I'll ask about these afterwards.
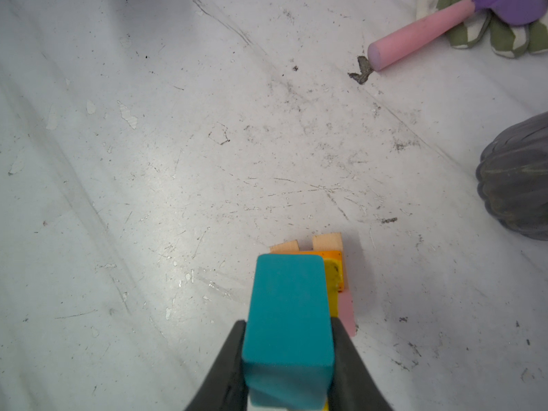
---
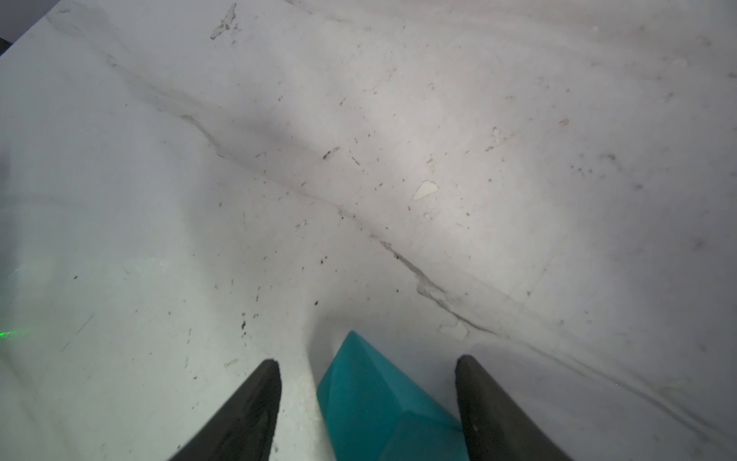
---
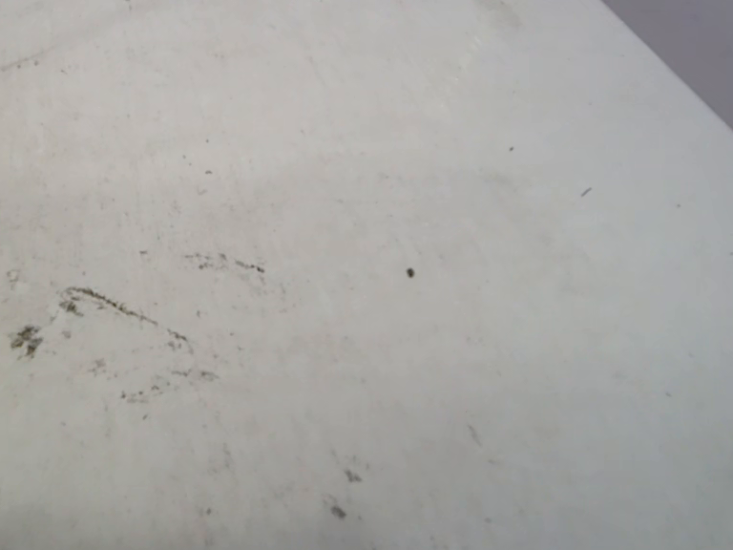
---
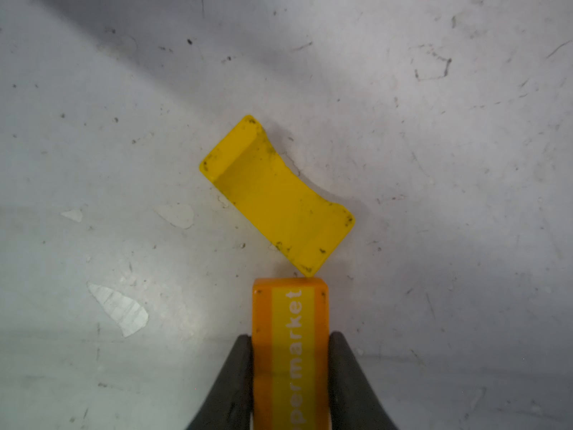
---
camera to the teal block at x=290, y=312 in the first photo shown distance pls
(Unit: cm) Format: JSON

{"answer_cm": 8.5}

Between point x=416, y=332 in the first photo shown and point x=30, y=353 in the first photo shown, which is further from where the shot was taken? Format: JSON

{"answer": "point x=30, y=353 in the first photo shown"}

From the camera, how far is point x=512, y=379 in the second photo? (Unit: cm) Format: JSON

{"answer_cm": 9.3}

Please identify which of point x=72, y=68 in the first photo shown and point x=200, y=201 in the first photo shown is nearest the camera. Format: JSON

{"answer": "point x=200, y=201 in the first photo shown"}

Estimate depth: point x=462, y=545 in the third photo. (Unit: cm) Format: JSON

{"answer_cm": 15.0}

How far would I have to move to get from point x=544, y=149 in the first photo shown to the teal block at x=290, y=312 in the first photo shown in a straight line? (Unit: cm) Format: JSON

{"answer_cm": 22.3}

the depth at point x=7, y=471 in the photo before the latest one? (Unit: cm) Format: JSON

{"answer_cm": 12.2}

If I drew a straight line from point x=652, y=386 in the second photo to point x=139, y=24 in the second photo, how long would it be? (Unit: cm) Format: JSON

{"answer_cm": 35.4}

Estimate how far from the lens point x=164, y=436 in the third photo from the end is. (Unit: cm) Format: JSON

{"answer_cm": 12.4}

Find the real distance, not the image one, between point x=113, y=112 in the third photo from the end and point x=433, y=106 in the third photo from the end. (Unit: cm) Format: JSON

{"answer_cm": 22.6}

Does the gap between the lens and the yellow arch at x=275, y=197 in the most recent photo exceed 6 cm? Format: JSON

{"answer": true}

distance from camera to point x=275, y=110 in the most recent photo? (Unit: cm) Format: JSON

{"answer_cm": 12.3}

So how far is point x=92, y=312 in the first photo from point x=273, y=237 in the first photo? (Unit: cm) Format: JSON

{"answer_cm": 19.1}

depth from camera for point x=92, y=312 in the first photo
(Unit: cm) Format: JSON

{"answer_cm": 23.8}

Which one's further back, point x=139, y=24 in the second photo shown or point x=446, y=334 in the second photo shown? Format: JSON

{"answer": "point x=139, y=24 in the second photo shown"}

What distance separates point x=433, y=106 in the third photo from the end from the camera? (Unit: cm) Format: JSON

{"answer_cm": 12.3}

